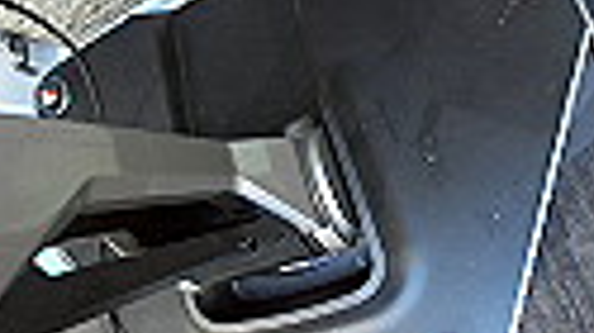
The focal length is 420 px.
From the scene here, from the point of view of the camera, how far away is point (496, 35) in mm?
375

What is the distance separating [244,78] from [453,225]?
0.291 m

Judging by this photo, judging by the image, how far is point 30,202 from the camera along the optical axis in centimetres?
12.9

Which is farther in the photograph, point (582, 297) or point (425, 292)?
point (582, 297)

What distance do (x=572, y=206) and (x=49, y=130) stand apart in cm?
67.2

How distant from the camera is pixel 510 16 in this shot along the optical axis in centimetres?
37.2

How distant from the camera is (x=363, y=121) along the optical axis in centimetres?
41.0

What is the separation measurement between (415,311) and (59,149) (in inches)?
12.74

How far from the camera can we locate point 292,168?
0.310 metres

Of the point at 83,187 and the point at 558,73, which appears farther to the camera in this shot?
the point at 558,73

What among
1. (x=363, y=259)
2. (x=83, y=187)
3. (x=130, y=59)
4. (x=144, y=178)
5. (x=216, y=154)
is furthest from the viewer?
(x=130, y=59)

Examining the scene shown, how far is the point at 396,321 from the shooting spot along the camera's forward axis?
37.3 centimetres

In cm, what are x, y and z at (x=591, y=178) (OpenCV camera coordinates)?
(42.2, 1.7, 59.5)

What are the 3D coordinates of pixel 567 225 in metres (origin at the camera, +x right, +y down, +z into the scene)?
(0.395, 0.087, 0.605)

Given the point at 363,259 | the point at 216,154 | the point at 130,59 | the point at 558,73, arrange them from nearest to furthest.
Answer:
the point at 216,154
the point at 558,73
the point at 363,259
the point at 130,59

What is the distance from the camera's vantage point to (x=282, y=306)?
418 millimetres

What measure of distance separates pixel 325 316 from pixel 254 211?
167mm

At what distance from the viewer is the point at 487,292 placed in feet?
1.153

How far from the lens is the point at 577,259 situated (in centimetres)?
60.0

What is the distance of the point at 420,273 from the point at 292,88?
0.795ft

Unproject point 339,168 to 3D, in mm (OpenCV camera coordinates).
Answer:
(38, 2, 376)

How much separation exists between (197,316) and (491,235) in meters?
0.294

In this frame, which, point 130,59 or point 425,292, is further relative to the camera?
point 130,59
